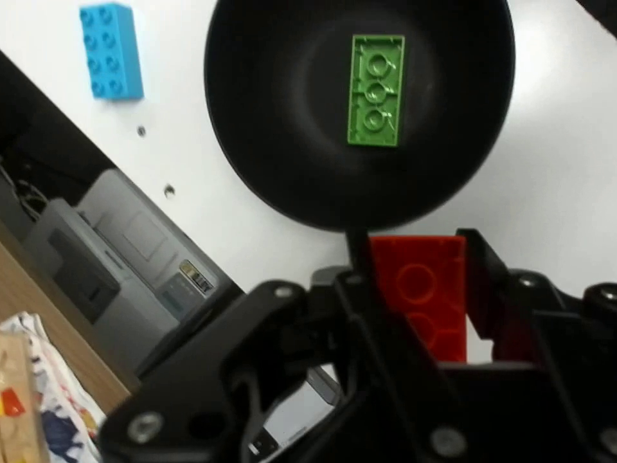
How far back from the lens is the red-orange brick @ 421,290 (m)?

The range from the camera to the red-orange brick @ 421,290 is 0.160 m.

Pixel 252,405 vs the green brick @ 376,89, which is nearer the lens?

From the camera's viewpoint, the closer of pixel 252,405 and the green brick @ 376,89 is pixel 252,405.

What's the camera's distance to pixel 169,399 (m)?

Measured from the camera, pixel 169,399 is 0.085 m away.

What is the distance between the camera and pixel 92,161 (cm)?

The z-distance from the camera to pixel 92,161 is 141.6 cm.

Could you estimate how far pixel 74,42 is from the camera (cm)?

In this image, the depth of pixel 74,42 is roughly 38.2 cm.

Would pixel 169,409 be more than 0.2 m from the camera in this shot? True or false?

False.

